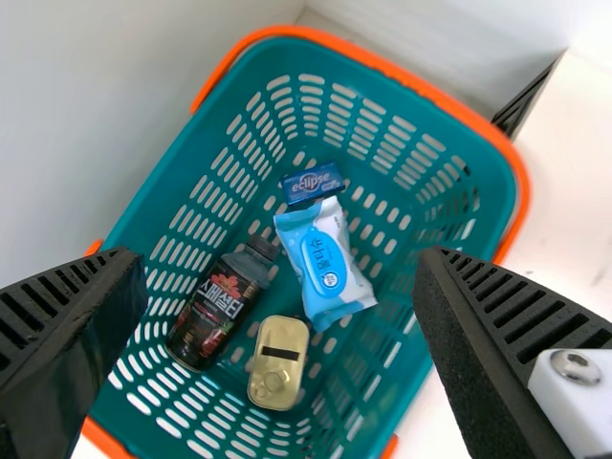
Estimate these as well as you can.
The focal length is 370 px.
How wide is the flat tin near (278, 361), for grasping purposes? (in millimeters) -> 59 mm
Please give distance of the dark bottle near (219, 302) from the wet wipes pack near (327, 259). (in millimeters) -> 128 mm
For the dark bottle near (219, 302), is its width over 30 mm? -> yes
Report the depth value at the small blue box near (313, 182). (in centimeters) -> 47.0 cm
